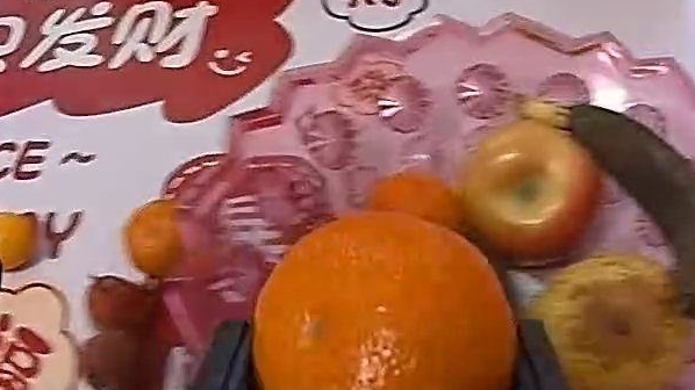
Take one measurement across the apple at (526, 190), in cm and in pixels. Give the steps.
Physical size ≈ 6.2 cm
Opposite edges: (478, 142), (577, 241)
Size in pixels = √((577 − 478)² + (241 − 142)²) = 140 px
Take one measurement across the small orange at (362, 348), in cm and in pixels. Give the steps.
Physical size ≈ 4.0 cm
Opposite edges: (253, 348), (515, 348)
Size in pixels = 515 − 253 = 262 px
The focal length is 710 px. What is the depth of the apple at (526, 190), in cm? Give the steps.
Depth = focal length × physical size / size in pixels = 710 × 6.2 / 140 = 31.4 cm
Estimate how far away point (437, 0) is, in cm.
49.0
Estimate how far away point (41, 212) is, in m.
0.370
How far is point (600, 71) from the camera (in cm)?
35.1
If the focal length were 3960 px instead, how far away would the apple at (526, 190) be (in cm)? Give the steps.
Depth = focal length × physical size / size in pixels = 3960 × 6.2 / 140 = 175.4 cm
